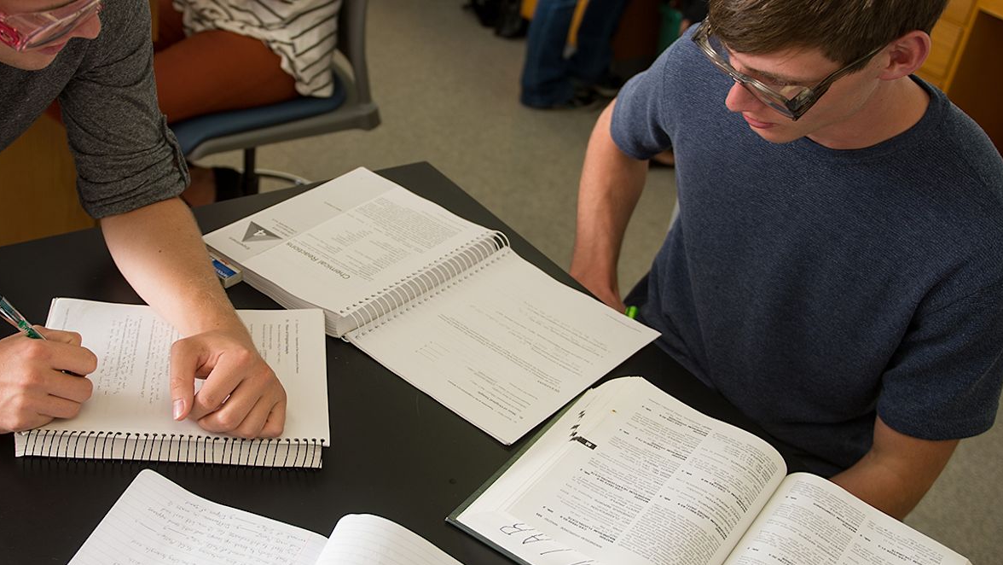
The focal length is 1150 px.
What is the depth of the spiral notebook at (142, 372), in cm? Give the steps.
Opposite edges: (14, 434), (328, 446)
True size: about 28.6 cm
Size in pixels = sqrt((328 - 14)^2 + (446 - 434)^2) = 314 px
Distance from the camera = focal length * true size / size in pixels = 1150 * 28.6 / 314 = 104.7 cm
